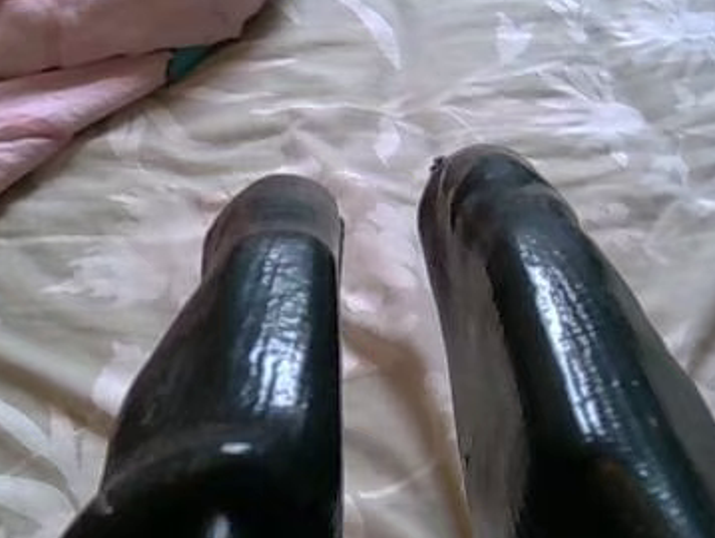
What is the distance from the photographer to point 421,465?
1.186 ft

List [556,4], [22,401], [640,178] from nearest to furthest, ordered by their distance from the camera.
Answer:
1. [22,401]
2. [640,178]
3. [556,4]

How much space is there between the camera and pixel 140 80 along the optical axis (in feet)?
1.661

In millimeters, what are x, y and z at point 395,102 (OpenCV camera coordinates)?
(24, -106, 508)

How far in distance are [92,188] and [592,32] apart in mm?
346

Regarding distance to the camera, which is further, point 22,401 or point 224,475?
point 22,401

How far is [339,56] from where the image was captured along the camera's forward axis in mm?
535

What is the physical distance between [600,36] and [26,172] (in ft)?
1.253

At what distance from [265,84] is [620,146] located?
0.227m

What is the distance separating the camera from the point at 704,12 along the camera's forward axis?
552 mm

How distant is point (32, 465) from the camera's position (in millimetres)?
368

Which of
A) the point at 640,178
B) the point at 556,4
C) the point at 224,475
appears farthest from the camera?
the point at 556,4

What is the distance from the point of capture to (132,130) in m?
0.496

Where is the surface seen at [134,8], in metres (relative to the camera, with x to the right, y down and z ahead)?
(-0.140, -0.162, 0.502)

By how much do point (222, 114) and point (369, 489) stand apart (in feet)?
0.863

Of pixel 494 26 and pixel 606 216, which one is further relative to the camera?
pixel 494 26

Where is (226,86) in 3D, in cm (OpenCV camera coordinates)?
(-8.6, -11.8, 51.8)

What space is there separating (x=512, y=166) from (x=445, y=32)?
480mm

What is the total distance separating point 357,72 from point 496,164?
446 millimetres

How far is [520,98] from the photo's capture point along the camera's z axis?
507 mm

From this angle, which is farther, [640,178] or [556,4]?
[556,4]

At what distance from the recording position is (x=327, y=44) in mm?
542

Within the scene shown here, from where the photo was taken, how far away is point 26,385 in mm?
392
